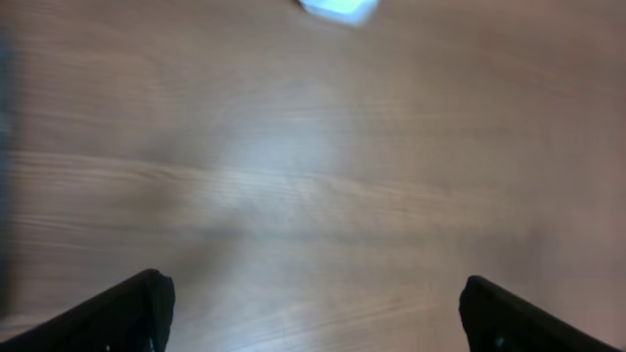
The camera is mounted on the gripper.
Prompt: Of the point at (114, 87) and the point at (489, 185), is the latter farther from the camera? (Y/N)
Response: Y.

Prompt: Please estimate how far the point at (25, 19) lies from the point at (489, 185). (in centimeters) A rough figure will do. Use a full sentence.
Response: Taking depth into account, the point at (25, 19) and the point at (489, 185) are 64cm apart.

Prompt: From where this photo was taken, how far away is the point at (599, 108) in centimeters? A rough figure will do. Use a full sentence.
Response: The camera sees the point at (599, 108) at a depth of 60cm.

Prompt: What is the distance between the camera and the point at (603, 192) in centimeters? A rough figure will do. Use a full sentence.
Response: The camera sees the point at (603, 192) at a depth of 59cm.

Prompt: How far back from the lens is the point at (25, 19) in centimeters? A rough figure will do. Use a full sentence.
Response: From the viewpoint of this photo, the point at (25, 19) is 34cm away.

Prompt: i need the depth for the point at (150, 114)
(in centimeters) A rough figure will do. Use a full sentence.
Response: The distance from the camera to the point at (150, 114) is 37cm.

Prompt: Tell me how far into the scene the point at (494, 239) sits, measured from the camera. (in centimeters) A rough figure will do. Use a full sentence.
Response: The image puts the point at (494, 239) at a depth of 50cm.

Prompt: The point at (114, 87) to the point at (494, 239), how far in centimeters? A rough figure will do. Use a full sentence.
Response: The actual distance between the point at (114, 87) and the point at (494, 239) is close to 57cm.

